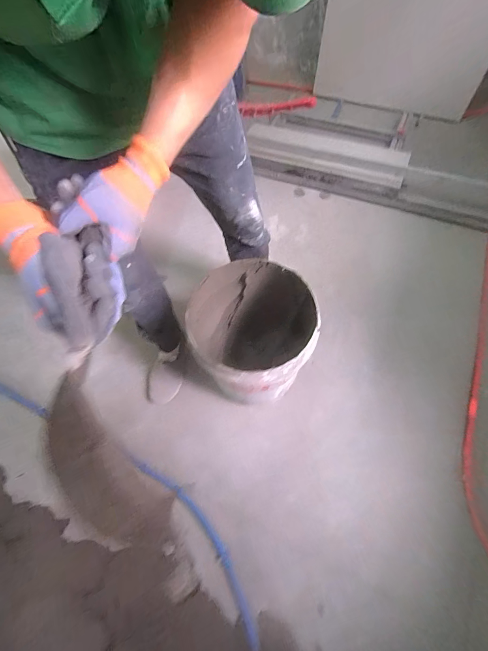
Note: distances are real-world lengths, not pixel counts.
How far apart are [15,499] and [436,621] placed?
42.46 inches

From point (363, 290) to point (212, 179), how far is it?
784 millimetres

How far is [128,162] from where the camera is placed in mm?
310

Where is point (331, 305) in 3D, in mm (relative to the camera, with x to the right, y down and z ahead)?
(322, -72, 1090)

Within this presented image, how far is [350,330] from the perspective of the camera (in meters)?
1.05

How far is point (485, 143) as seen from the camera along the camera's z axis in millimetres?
1413

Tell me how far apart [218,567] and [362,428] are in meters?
0.53

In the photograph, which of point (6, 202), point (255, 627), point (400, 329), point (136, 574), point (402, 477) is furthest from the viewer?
point (400, 329)

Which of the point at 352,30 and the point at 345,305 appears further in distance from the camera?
the point at 352,30

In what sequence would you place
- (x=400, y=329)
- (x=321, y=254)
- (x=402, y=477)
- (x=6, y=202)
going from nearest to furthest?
(x=6, y=202)
(x=402, y=477)
(x=400, y=329)
(x=321, y=254)

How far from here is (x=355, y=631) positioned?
2.074ft

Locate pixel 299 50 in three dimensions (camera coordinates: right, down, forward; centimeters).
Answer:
(30.4, -149.3, 161.5)

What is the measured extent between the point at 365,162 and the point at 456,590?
1.49 metres

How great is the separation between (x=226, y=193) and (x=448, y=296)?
0.93m

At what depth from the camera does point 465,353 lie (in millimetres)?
934

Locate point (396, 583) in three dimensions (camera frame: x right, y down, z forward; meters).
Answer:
(0.345, 0.581, 0.669)

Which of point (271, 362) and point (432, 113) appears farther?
point (432, 113)

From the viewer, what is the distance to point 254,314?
98.3cm

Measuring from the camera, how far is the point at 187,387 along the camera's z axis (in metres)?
0.93

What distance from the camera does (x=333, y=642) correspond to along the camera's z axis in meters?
0.62

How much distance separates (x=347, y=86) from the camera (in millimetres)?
1563

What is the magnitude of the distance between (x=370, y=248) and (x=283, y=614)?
121.0 cm

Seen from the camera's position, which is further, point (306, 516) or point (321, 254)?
point (321, 254)
